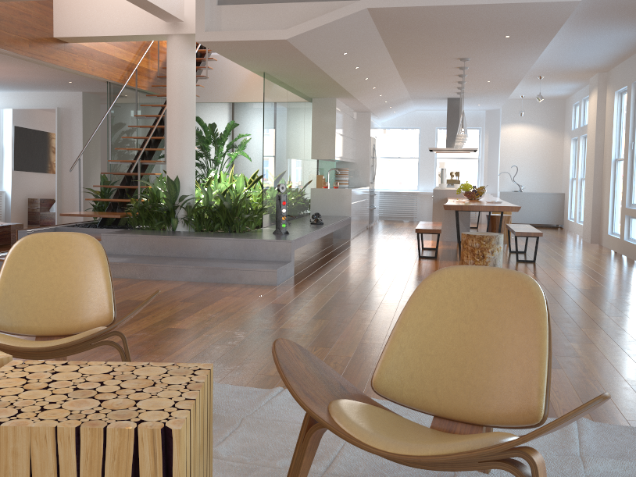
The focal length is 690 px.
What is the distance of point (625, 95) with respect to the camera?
1020 centimetres

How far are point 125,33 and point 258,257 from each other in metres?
3.04

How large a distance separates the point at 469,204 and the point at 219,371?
5575mm

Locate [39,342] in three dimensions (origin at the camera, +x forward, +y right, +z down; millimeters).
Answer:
(2708, -1095, 408)

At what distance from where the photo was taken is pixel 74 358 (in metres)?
3.81

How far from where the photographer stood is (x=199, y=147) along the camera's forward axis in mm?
11224

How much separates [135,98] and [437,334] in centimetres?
895

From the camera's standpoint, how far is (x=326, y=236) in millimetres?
10663

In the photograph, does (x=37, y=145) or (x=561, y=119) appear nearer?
(x=37, y=145)

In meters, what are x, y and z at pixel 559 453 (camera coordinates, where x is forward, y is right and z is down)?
(2.62, 0.90, 0.80)

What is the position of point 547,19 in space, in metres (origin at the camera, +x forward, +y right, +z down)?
(6.50, 2.15, -2.06)

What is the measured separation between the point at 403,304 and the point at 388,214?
10.6 m

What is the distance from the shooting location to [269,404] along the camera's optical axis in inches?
122

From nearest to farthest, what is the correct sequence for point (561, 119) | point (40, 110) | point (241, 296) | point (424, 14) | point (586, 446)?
point (586, 446) < point (241, 296) < point (424, 14) < point (40, 110) < point (561, 119)

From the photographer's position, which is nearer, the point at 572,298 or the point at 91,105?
the point at 572,298

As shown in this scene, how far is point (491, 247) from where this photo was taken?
7.67 metres

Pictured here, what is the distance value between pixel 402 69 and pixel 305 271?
150 inches

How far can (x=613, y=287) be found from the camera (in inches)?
264

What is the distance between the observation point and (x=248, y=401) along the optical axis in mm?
3151

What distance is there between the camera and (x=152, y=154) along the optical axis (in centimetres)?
935

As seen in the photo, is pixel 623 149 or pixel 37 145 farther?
pixel 37 145

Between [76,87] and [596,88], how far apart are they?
8221 mm

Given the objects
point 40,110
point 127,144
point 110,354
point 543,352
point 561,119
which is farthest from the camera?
point 561,119
